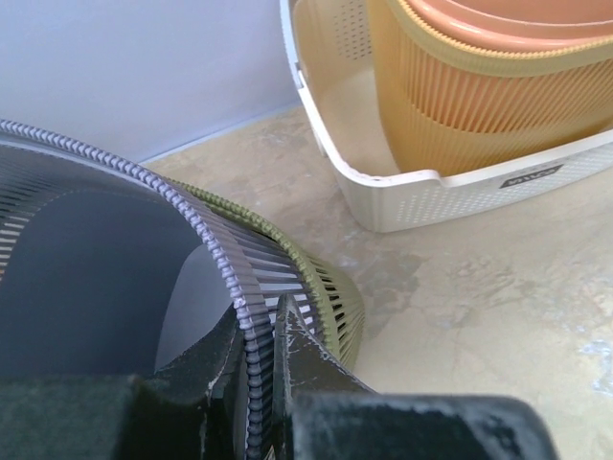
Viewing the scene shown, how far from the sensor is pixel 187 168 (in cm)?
59.9

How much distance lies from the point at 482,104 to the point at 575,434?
1.202 ft

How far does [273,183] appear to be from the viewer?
0.57 m

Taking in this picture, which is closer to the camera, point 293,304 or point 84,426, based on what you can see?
point 84,426

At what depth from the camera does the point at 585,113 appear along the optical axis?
325 mm

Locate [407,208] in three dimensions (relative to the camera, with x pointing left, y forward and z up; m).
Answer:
(-0.102, 0.426, 0.022)

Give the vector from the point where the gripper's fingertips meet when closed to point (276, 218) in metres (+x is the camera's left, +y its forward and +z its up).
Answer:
(0.028, 0.407, 0.040)

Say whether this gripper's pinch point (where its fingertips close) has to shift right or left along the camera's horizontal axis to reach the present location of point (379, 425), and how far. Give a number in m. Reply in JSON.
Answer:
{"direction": "right", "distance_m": 0.019}

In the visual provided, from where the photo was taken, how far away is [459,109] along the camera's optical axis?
307mm

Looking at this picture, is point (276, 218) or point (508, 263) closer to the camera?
point (508, 263)

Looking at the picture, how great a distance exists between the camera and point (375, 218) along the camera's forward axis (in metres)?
0.46

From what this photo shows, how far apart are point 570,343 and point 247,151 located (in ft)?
1.52

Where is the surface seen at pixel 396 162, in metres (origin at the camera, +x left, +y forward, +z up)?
(-0.115, 0.539, 0.087)

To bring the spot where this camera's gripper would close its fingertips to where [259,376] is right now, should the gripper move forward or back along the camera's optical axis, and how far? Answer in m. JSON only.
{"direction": "back", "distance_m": 0.043}

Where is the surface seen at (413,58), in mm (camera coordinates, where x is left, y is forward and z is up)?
(-74, 292, 119)

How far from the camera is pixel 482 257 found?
0.50m

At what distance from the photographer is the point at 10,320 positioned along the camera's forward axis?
0.678 ft

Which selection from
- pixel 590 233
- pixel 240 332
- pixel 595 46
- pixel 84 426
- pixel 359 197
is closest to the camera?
pixel 84 426

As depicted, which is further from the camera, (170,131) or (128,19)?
(170,131)

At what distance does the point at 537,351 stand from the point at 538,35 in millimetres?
354

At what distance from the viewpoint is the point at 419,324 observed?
48.9cm

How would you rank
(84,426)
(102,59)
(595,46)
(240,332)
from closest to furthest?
(84,426), (240,332), (595,46), (102,59)

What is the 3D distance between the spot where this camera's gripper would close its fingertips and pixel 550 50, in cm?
21.9

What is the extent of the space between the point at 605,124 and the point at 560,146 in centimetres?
4.1

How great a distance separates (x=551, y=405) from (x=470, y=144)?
30.3 cm

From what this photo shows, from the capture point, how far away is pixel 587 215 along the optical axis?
496 millimetres

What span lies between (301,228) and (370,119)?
180 mm
